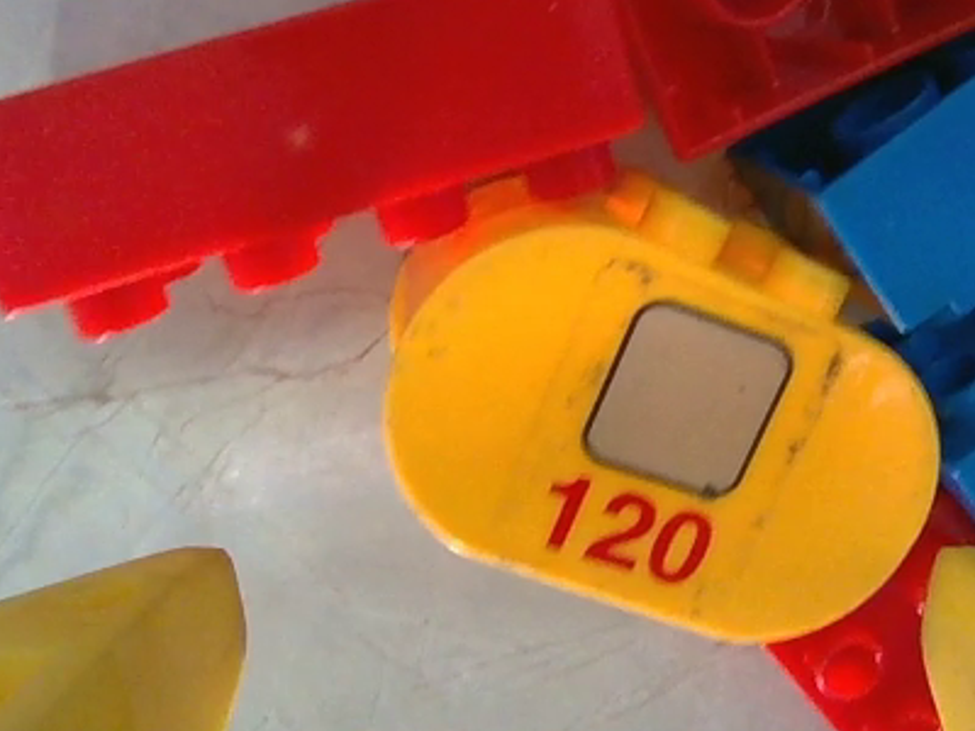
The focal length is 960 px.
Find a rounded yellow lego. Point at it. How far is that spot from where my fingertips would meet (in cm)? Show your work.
Where the fingertips would meet: at (583, 601), depth ≈ 9.3 cm
Rounded yellow lego: at (634, 417), depth ≈ 10.0 cm
Ahead = object depth - fingertip depth = 10.0 - 9.3 = 0.7 cm
Right of the fingertips ≈ 0.5 cm
Down from the fingertips ≈ -1.7 cm
Total distance = √(ahead² + right² + down²) = √(0.7² + 0.5² + (-1.7)²) = 1.9 cm
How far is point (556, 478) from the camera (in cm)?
10.0
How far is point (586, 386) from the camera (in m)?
0.098
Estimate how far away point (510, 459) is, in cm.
9.8
